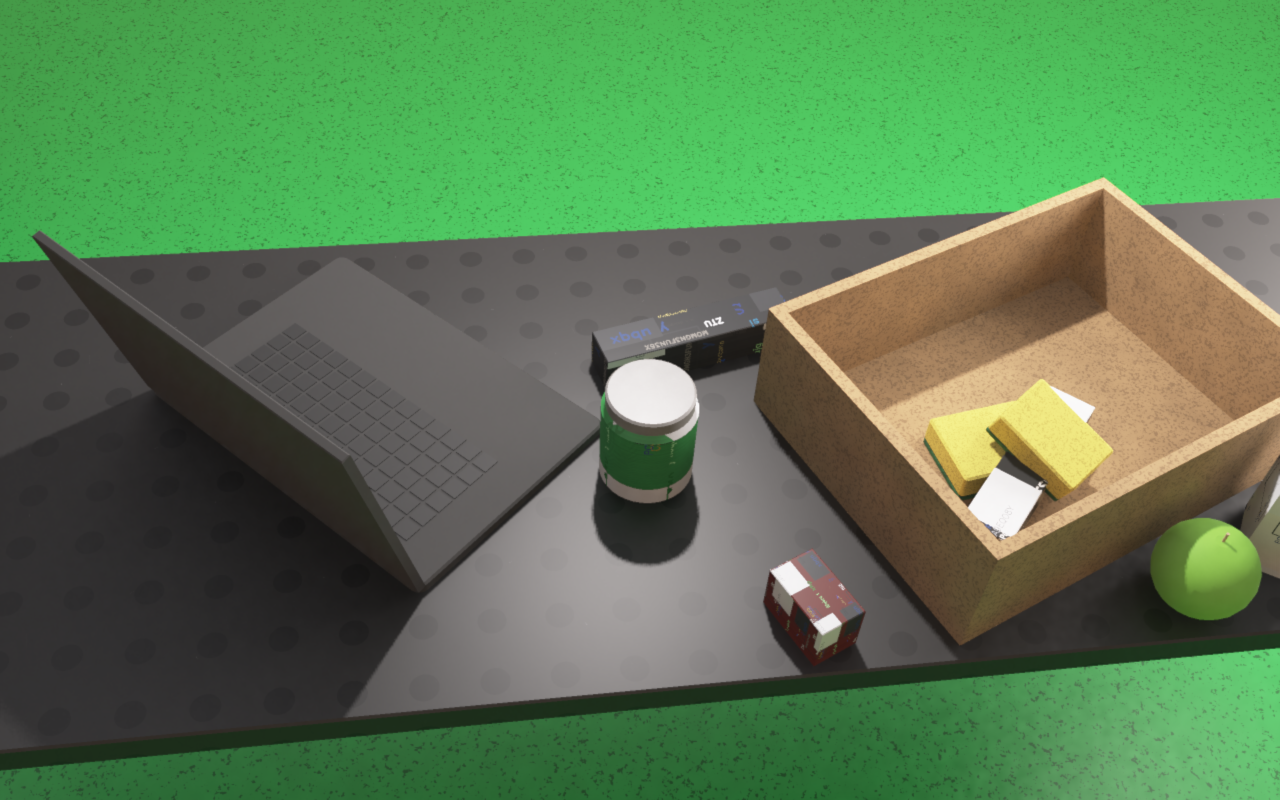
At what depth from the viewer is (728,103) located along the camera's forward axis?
254.2 cm

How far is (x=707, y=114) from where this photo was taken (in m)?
2.513

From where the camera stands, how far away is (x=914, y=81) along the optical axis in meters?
2.624

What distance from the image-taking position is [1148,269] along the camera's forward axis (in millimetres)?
1213

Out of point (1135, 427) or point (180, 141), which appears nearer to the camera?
point (1135, 427)

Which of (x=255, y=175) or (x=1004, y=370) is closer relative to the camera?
(x=1004, y=370)

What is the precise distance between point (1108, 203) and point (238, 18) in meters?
2.046

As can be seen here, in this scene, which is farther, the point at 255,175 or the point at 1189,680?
the point at 255,175

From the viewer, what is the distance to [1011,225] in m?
1.184

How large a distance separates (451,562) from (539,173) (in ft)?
4.740

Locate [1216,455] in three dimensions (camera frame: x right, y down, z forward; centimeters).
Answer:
(47.0, 4.5, 102.4)

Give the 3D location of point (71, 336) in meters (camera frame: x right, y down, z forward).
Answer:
(-0.542, -0.061, 1.197)

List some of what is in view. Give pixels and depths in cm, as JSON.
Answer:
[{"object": "box", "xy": [688, 335], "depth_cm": 117.7}]

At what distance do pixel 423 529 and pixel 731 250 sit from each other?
18.52 inches

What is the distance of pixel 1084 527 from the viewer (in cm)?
97.4

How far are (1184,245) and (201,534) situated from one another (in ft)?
3.020

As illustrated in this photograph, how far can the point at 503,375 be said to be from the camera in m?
1.171

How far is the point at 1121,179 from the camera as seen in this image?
2431mm
